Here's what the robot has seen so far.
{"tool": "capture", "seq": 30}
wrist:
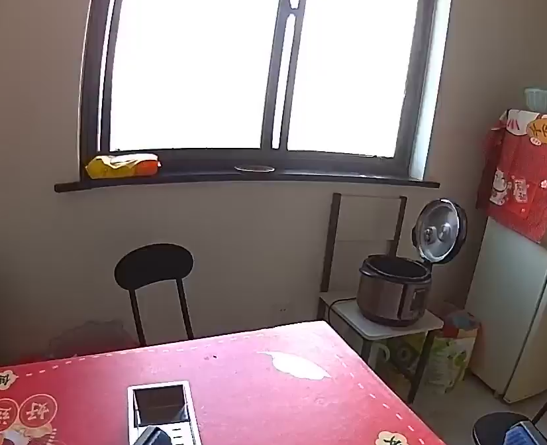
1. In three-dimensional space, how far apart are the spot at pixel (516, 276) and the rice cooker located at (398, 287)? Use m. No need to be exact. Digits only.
0.7
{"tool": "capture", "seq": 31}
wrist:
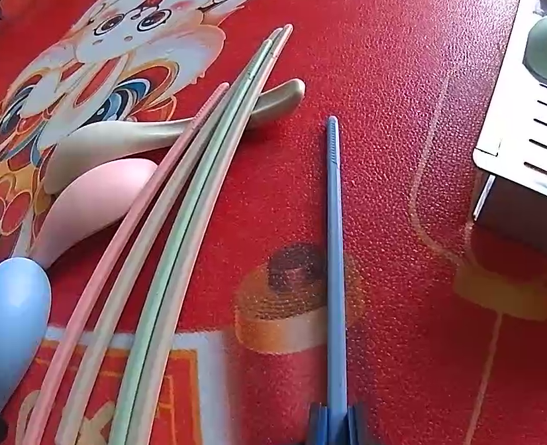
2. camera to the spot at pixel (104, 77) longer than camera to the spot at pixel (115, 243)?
yep
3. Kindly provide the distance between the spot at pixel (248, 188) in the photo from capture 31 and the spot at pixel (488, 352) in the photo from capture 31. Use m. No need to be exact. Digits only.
0.1
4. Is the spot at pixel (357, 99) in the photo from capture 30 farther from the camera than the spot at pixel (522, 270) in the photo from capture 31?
yep
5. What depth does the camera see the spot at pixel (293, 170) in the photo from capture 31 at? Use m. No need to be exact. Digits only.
0.2
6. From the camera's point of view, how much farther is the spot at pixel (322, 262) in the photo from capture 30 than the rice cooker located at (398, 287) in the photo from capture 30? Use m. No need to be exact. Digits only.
0.3
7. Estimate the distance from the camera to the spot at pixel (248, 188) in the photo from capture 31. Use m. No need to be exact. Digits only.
0.2
